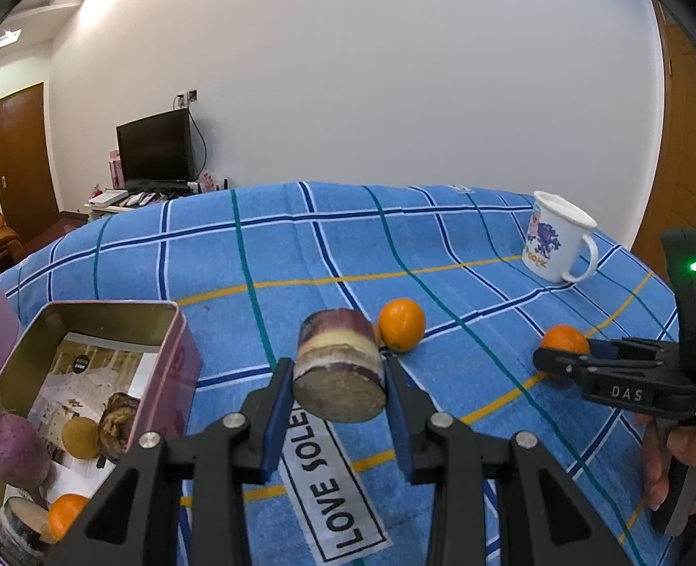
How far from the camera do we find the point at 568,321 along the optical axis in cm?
23.1

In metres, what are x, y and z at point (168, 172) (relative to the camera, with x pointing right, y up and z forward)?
(-1.061, 0.669, 1.386)

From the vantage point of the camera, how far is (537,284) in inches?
11.43

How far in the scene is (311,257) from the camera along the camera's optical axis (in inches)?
10.65

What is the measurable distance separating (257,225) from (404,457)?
249mm

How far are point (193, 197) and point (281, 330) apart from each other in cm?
18.6

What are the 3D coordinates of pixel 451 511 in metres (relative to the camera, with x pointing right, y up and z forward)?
(0.022, -0.047, 0.043)

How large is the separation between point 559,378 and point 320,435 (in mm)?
193

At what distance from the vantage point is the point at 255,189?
0.959 ft

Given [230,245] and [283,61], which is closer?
[230,245]

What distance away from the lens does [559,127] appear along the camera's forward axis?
2.760 feet

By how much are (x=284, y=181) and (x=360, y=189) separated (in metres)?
1.176

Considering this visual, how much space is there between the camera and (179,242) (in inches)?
9.33

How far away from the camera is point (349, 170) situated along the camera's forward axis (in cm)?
126.6

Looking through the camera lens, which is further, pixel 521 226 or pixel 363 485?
pixel 521 226

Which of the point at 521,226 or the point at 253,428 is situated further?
the point at 521,226

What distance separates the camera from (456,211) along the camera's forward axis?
345mm
